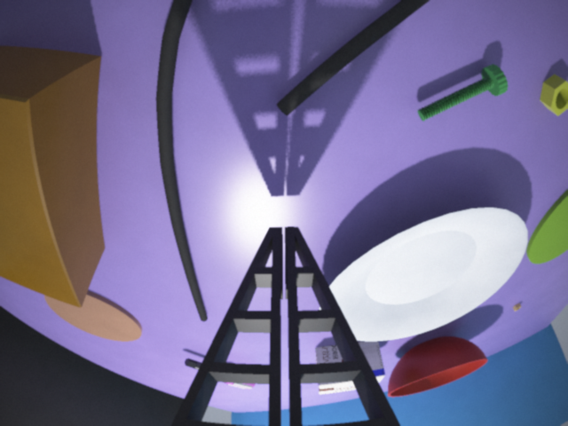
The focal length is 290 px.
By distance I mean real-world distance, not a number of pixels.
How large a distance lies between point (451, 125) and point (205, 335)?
0.233m

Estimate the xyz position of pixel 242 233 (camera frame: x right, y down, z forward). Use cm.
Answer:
(-2.0, 1.0, 13.9)

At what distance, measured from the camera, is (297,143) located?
0.349ft

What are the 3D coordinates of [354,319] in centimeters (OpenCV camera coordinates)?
(4.8, 7.3, 18.3)

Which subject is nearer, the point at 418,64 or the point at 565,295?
the point at 418,64

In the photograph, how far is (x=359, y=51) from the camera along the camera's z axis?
0.254 feet

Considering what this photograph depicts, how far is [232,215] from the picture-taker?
13.0 cm

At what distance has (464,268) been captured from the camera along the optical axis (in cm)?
16.8

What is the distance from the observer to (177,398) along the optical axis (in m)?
0.569

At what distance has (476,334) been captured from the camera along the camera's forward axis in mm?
293

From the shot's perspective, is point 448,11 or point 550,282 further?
point 550,282

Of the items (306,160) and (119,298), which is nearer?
(306,160)

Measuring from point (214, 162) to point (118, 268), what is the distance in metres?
0.104

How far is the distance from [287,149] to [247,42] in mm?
43

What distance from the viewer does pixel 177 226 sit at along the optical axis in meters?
0.126

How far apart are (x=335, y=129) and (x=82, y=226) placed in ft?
0.370

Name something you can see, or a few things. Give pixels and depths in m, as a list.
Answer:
- bolt [489, 82]: 0.080 m
- coaster [98, 318]: 0.199 m
- nut [551, 92]: 0.079 m
- plate [430, 273]: 0.168 m
- box [50, 171]: 0.067 m
- bowl [434, 362]: 0.229 m

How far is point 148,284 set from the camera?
16.8cm
